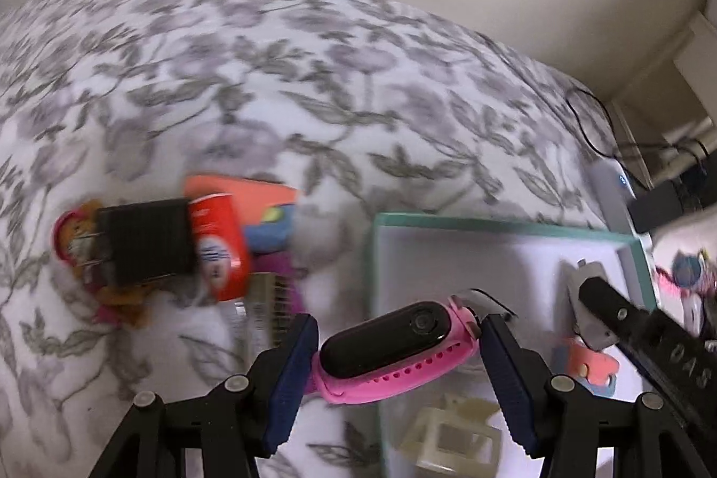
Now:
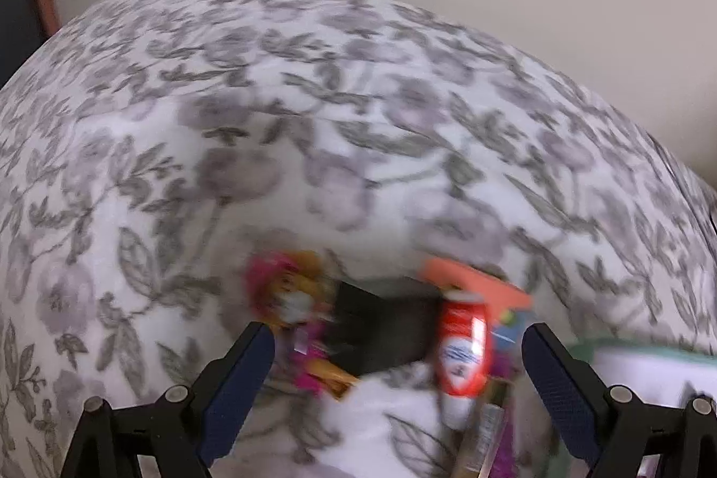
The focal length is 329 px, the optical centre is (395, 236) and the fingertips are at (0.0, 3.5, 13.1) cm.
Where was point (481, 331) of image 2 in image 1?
[227, 226]
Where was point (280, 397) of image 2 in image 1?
[100, 339]
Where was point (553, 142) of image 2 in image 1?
[345, 53]
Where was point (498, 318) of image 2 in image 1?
[259, 216]
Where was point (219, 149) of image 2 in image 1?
[45, 147]
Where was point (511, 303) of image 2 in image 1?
[276, 200]
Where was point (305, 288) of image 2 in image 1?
[90, 229]
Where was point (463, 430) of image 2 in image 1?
[244, 337]
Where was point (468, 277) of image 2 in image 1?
[225, 183]
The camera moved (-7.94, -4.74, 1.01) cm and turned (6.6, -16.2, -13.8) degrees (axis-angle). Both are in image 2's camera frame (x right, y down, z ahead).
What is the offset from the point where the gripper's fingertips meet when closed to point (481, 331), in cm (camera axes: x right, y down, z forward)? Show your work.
Same point in image 1: (227, 226)
Lens distortion: too large to triangulate
Estimated depth ~ 14.8 cm
Right of the camera ~ 4.1 cm
Down from the camera ~ 4.5 cm
Offset = (right, down, depth) - fingertips = (4.1, 4.5, 14.8) - (0.0, 3.5, 13.1) = (4.1, 1.0, 1.7) cm
Between the fingers? maybe
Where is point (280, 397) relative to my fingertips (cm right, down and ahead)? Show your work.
Same point in image 1: (100, 339)
Lens distortion: too large to triangulate
Estimated depth ~ 15.0 cm
Right of the camera ~ -6.0 cm
Down from the camera ~ 8.4 cm
Offset = (right, down, depth) - fingertips = (-6.0, 8.4, 15.0) - (0.0, 3.5, 13.1) = (-6.0, 4.9, 1.9) cm
Between the fingers? no
